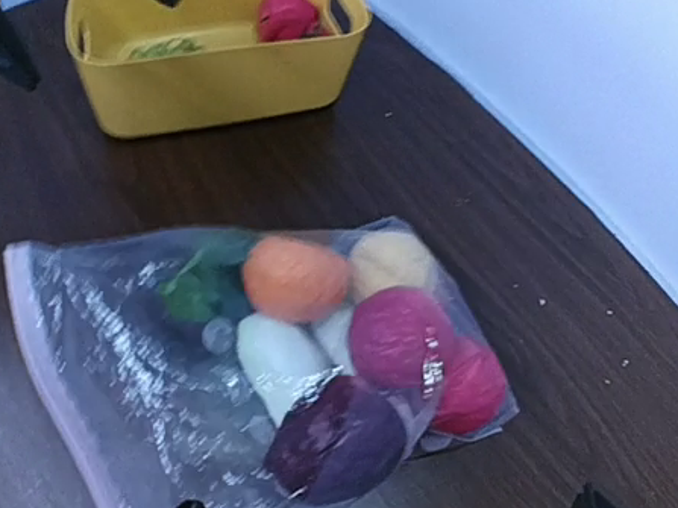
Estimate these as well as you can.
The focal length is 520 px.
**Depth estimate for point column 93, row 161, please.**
Roughly 48.9 cm

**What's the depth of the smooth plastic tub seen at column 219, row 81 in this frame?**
Roughly 46.8 cm

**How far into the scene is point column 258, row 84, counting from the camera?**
Roughly 48.8 cm

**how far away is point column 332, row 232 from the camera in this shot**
Roughly 48.1 cm

